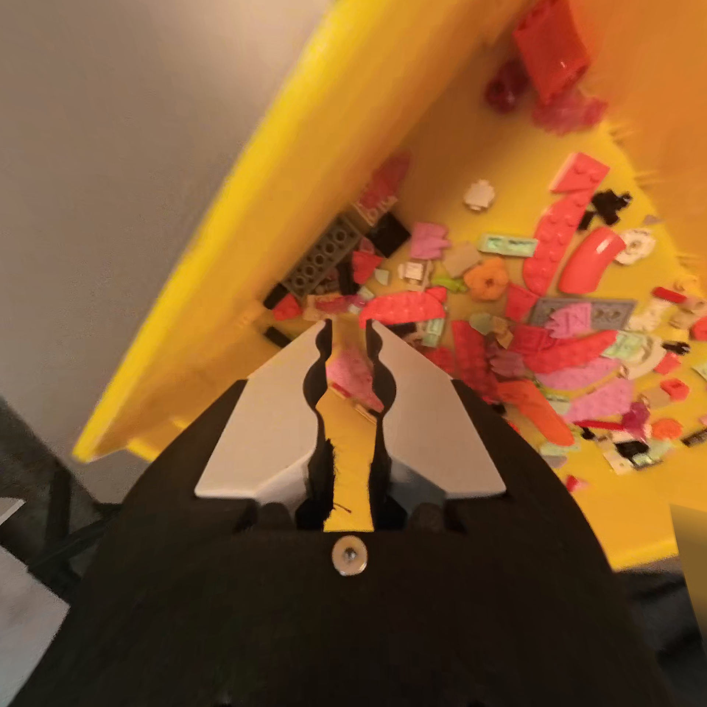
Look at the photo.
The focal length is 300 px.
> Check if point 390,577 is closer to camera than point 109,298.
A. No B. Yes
B. Yes
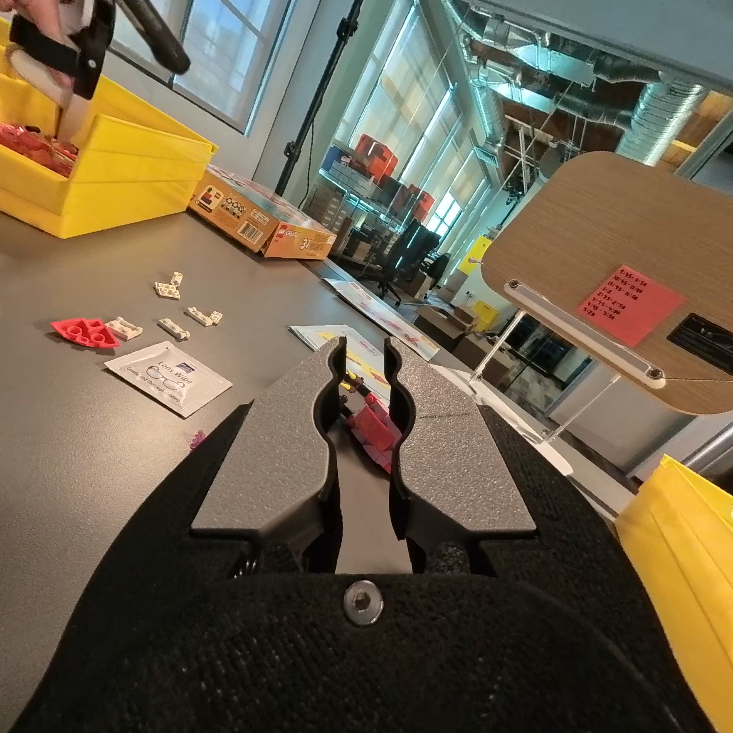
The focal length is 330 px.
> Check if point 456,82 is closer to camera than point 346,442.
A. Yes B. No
B. No
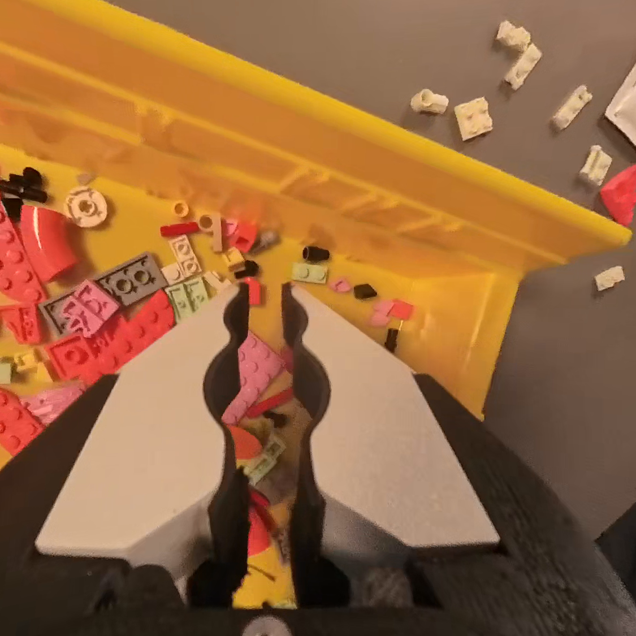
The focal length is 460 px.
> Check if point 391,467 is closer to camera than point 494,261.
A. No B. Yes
B. Yes
